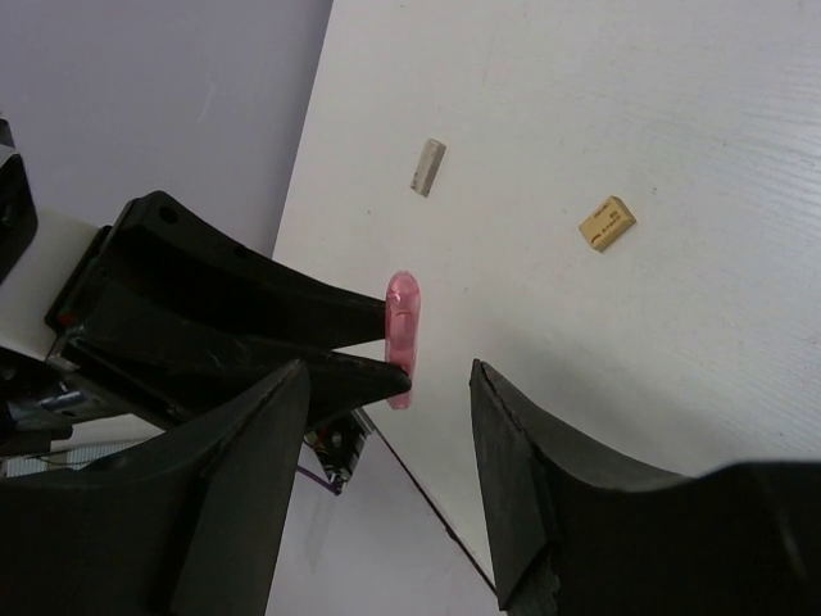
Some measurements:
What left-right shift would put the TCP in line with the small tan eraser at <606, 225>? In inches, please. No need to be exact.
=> Should be 5 inches to the right.
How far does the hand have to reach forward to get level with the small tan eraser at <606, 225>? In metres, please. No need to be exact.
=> The small tan eraser at <606, 225> is 0.18 metres ahead.
